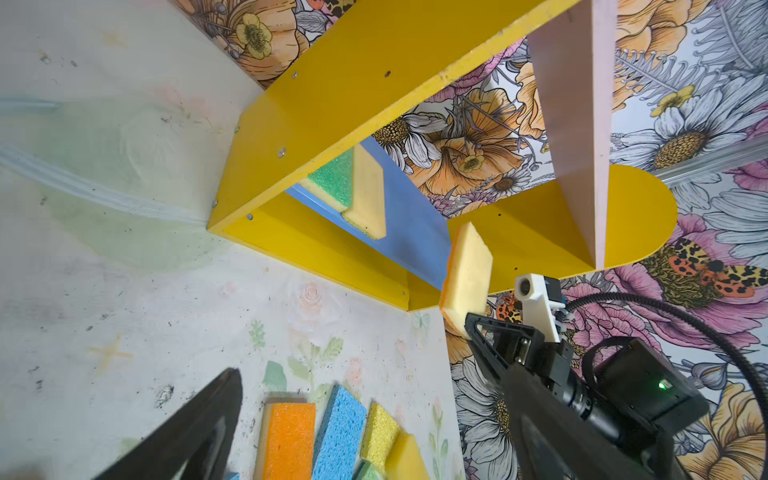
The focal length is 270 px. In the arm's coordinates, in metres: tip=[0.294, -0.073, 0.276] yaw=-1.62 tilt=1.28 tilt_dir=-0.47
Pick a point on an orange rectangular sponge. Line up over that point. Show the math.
Orange rectangular sponge: at (286, 439)
Going straight down, the gripper lands at: (111, 415)
Offset right in the picture ≈ 0.168 m
Offset up in the picture ≈ -0.019 m
Picture right, in the arm's axes = (cos(yaw), sin(yaw)) = (cos(-1.62), sin(-1.62)) = (-0.049, -0.999)
Picture up, in the arm's axes = (-sin(yaw), cos(yaw)) = (0.999, -0.049)
Move = offset right × picture right + offset up × picture up = 0.168 × (-0.049, -0.999) + (-0.019) × (0.999, -0.049) = (-0.027, -0.167) m
Target = tip + move = (0.294, -0.073) + (-0.027, -0.167) = (0.267, -0.240) m
Distance to move = √((-0.027)² + (-0.167)²) = 0.169 m
Lined up before moving (within 0.02 m)? 0.169 ≥ 0.02, so no
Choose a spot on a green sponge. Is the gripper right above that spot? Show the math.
Green sponge: at (329, 182)
Going straight down, the gripper lands at: (111, 415)
Offset right in the picture ≈ 0.058 m
Offset up in the picture ≈ 0.192 m
Picture right, in the arm's axes = (cos(yaw), sin(yaw)) = (cos(-1.62), sin(-1.62)) = (-0.049, -0.999)
Picture up, in the arm's axes = (-sin(yaw), cos(yaw)) = (0.999, -0.049)
Move = offset right × picture right + offset up × picture up = 0.058 × (-0.049, -0.999) + 0.192 × (0.999, -0.049) = (0.189, -0.067) m
Target = tip + move = (0.294, -0.073) + (0.189, -0.067) = (0.483, -0.140) m
Distance to move = √(0.189² + (-0.067)²) = 0.201 m
Lined up (within 0.02 m)? 0.201 ≥ 0.02, so no
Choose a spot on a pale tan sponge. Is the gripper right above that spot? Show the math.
Pale tan sponge: at (470, 261)
Going straight down, the gripper lands at: (111, 415)
Offset right in the picture ≈ 0.223 m
Offset up in the picture ≈ 0.147 m
Picture right, in the arm's axes = (cos(yaw), sin(yaw)) = (cos(-1.62), sin(-1.62)) = (-0.049, -0.999)
Picture up, in the arm's axes = (-sin(yaw), cos(yaw)) = (0.999, -0.049)
Move = offset right × picture right + offset up × picture up = 0.223 × (-0.049, -0.999) + 0.147 × (0.999, -0.049) = (0.136, -0.230) m
Target = tip + move = (0.294, -0.073) + (0.136, -0.230) = (0.430, -0.303) m
Distance to move = √(0.136² + (-0.230)²) = 0.267 m
Lined up (within 0.02 m)? 0.267 ≥ 0.02, so no
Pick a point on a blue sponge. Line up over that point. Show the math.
Blue sponge: at (340, 434)
Going straight down, the gripper lands at: (111, 415)
Offset right in the picture ≈ 0.269 m
Offset up in the picture ≈ -0.017 m
Picture right, in the arm's axes = (cos(yaw), sin(yaw)) = (cos(-1.62), sin(-1.62)) = (-0.049, -0.999)
Picture up, in the arm's axes = (-sin(yaw), cos(yaw)) = (0.999, -0.049)
Move = offset right × picture right + offset up × picture up = 0.269 × (-0.049, -0.999) + (-0.017) × (0.999, -0.049) = (-0.030, -0.268) m
Target = tip + move = (0.294, -0.073) + (-0.030, -0.268) = (0.264, -0.341) m
Distance to move = √((-0.030)² + (-0.268)²) = 0.270 m
Lined up before moving (within 0.02 m)? 0.270 ≥ 0.02, so no
